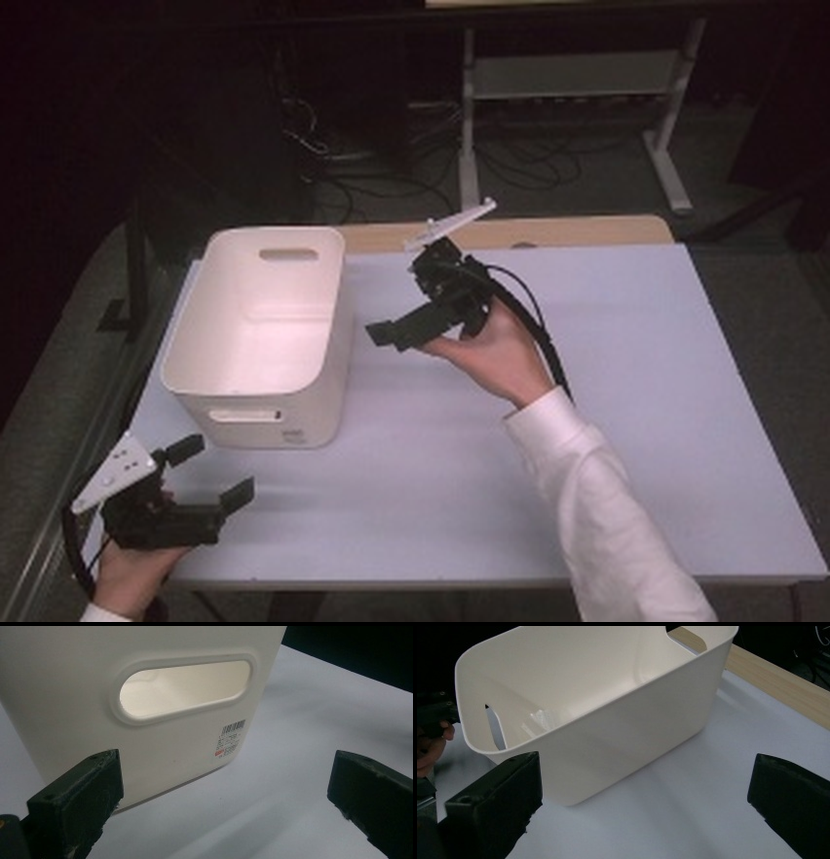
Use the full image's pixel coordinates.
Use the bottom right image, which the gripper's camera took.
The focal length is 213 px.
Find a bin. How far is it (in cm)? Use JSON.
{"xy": [602, 717], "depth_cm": 16.7}
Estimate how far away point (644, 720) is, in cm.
20.1
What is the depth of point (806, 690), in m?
0.34
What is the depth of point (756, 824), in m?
0.23
